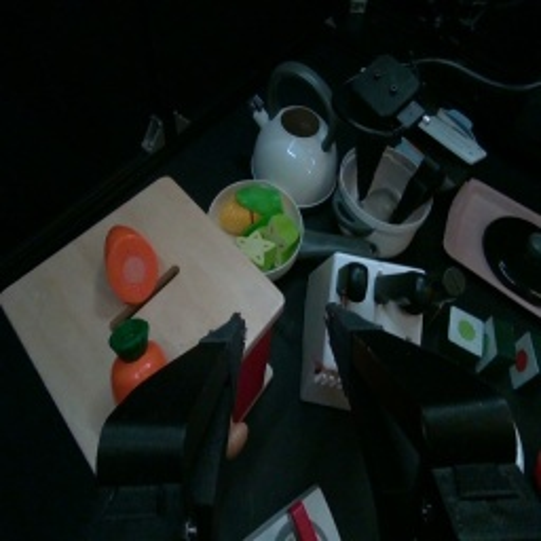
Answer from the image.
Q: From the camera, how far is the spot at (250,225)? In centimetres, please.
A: around 41.4 centimetres
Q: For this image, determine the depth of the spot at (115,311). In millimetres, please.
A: around 241 millimetres
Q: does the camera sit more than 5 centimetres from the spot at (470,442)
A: yes
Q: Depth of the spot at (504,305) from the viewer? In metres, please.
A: around 0.445 metres
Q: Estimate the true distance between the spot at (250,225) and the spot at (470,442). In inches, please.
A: around 14.1 inches
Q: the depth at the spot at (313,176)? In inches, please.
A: around 18.1 inches
